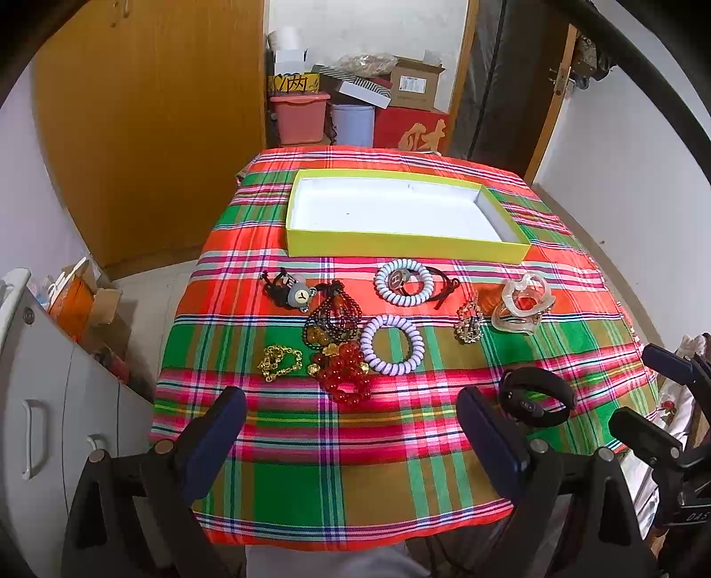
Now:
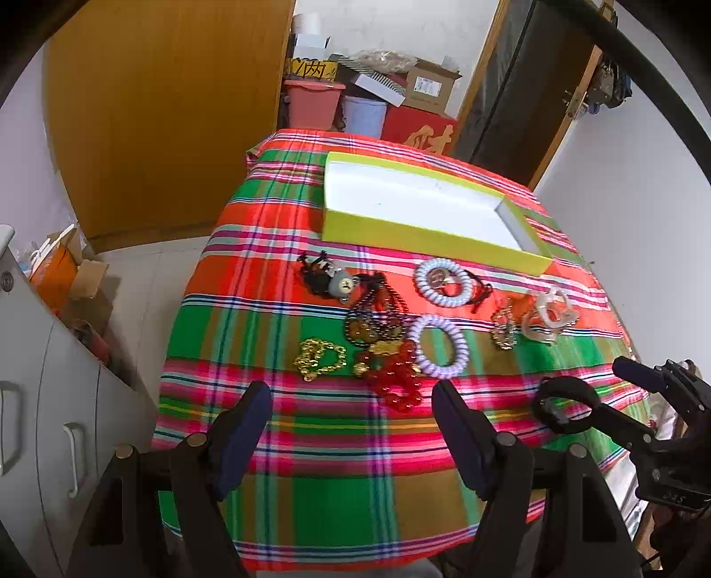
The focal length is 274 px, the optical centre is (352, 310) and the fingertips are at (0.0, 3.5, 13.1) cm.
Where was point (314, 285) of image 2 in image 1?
[277, 298]
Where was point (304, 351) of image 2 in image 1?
[266, 356]
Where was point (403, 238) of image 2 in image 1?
[365, 246]
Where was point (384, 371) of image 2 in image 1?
[330, 370]
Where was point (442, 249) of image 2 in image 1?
[406, 250]
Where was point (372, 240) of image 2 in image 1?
[335, 250]
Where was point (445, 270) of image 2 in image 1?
[404, 271]
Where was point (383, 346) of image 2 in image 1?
[333, 348]
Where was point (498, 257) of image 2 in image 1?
[468, 250]
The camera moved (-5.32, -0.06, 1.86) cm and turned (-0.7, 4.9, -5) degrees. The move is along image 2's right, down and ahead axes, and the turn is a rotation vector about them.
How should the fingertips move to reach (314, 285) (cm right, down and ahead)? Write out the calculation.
In image 1: (277, 298)
Lens distortion: small
Corrected for the turn = (277, 298) rotated by (0.7, -4.9, 5) degrees = (253, 287)
Disparity in x = 253 - 314 = -61 px
Pixels from centre = 253 - 352 = -99 px
Depth = (focal length * move right - pixels from centre * move ahead) / disparity = (274 * (-5.32) - (-99) * 1.86) / (-61) = (-1457.68 - (-184.14)) / (-61) = -1273.54 / (-61) = 20.9 cm
Right of the camera = (x - centre x) * depth / focal length = (314 - 352) * 20.9 / 274 = -2.9 cm
Down from the camera = (y - centre y) * depth / focal length = (285 - 310) * 20.9 / 274 = -1.9 cm
Offset = (right, down, depth) - fingertips = (-2.9, -1.9, 20.9) - (0.0, 3.5, 13.1) = (-2.9, -5.4, 7.8) cm
Between the fingers? no
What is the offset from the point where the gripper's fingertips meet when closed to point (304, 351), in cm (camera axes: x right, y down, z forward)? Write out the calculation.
In image 1: (266, 356)
Lens distortion: small
Corrected for the turn = (266, 356) rotated by (0.7, -4.9, 5) degrees = (236, 345)
Disparity in x = 236 - 304 = -68 px
Pixels from centre = 236 - 352 = -116 px
Depth = (focal length * move right - pixels from centre * move ahead) / disparity = (274 * (-5.32) - (-116) * 1.86) / (-68) = (-1457.68 - (-215.76)) / (-68) = -1241.92 / (-68) = 18.3 cm
Right of the camera = (x - centre x) * depth / focal length = (304 - 352) * 18.3 / 274 = -3.2 cm
Down from the camera = (y - centre y) * depth / focal length = (351 - 310) * 18.3 / 274 = 2.7 cm
Offset = (right, down, depth) - fingertips = (-3.2, 2.7, 18.3) - (0.0, 3.5, 13.1) = (-3.2, -0.8, 5.2) cm
Between the fingers? no
